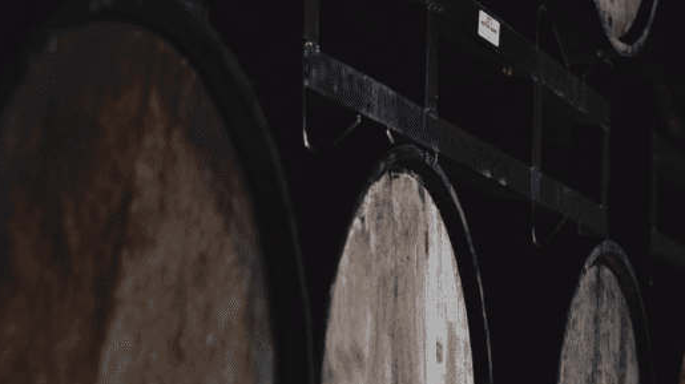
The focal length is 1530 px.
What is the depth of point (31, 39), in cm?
99.5
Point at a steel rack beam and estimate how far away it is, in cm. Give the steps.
Location: (444, 137)
Opposite edges: (303, 60), (607, 225)
Size in pixels = √((607 − 303)² + (225 − 60)²) = 346 px
Physical size ≈ 34.4 cm
Distance = focal length × physical size ÷ size in pixels = 1530 × 34.4 ÷ 346 = 152.1 cm
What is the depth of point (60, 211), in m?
1.037
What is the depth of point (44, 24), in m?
1.003
